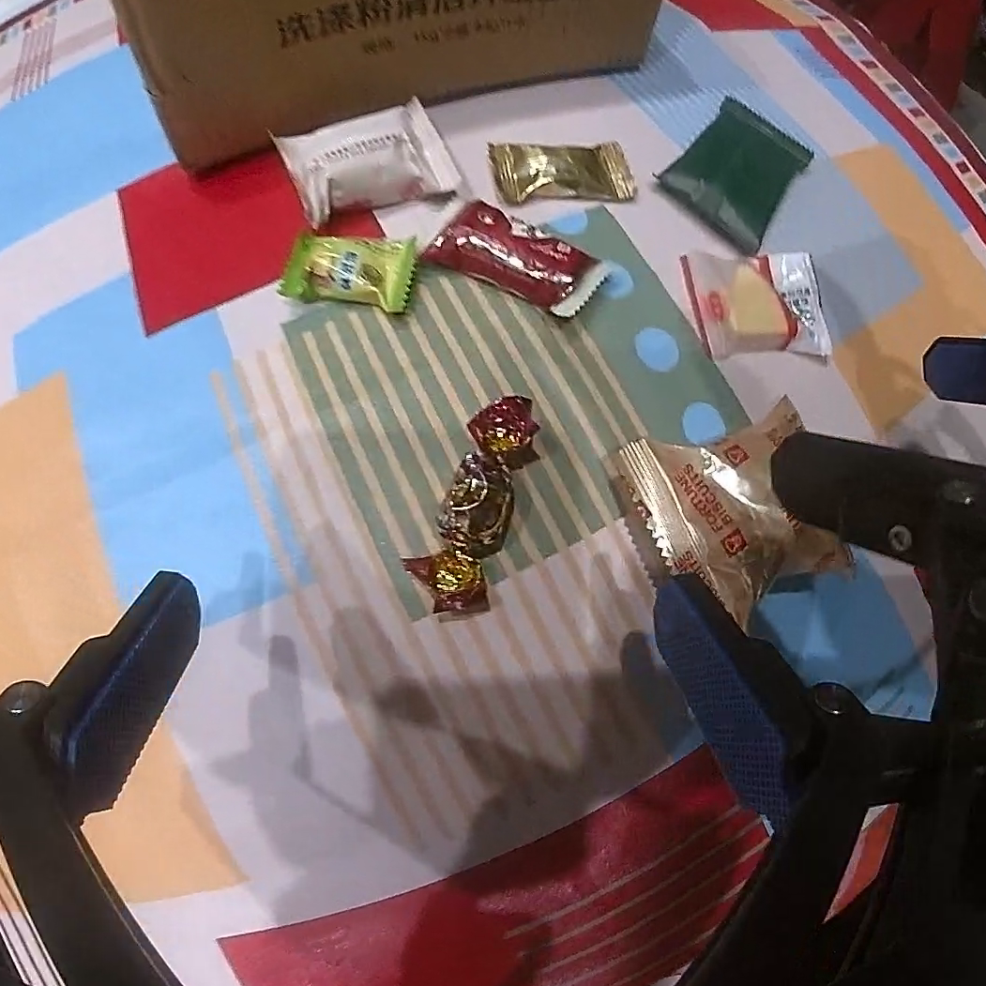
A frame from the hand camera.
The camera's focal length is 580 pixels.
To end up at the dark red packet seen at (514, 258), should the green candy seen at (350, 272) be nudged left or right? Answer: right
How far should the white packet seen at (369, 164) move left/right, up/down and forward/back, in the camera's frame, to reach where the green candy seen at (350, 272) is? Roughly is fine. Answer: left 0.00 m; down 0.04 m; back 0.01 m
